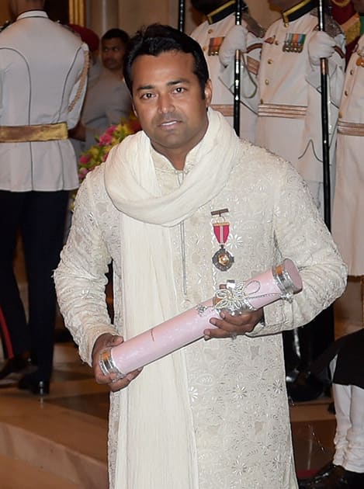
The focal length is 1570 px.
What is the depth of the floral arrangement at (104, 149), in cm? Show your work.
Endpoints: (78, 170), (136, 118)
Physical span ≈ 36.8 cm
Apparent span = √((136 − 78)² + (170 − 118)²) = 78 px
Distance = focal length × physical span ÷ apparent span = 1570 × 36.8 ÷ 78 = 740.7 cm
